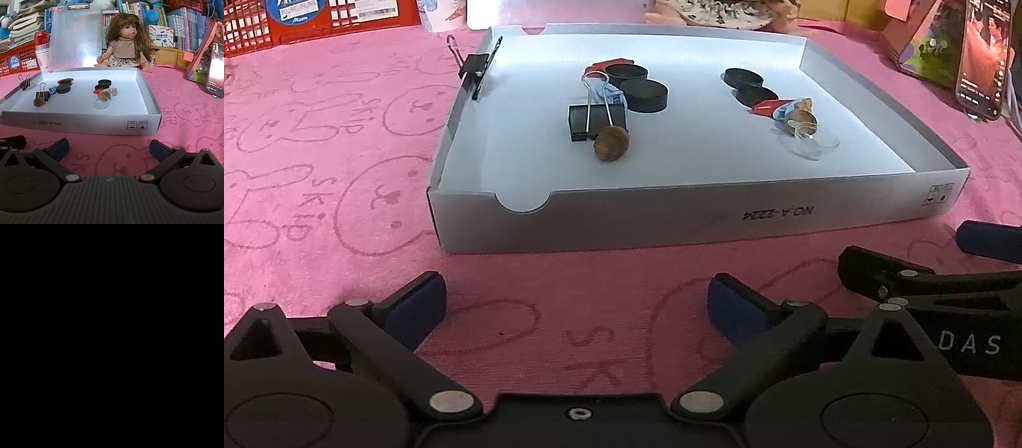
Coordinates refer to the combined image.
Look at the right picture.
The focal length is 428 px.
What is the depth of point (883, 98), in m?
0.262
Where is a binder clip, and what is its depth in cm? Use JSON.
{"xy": [596, 116], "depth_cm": 24.8}
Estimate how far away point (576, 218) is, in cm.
16.6
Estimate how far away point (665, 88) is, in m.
0.288
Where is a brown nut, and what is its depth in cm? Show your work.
Location: (612, 144)
Endpoints: (611, 126), (611, 162)
Apparent size = 162 - 126 = 36 px
Physical size: about 1.9 cm
Depth = focal length * physical size / apparent size = 428 * 1.9 / 36 = 22.6 cm
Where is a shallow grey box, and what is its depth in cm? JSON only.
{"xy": [639, 210], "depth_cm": 16.6}
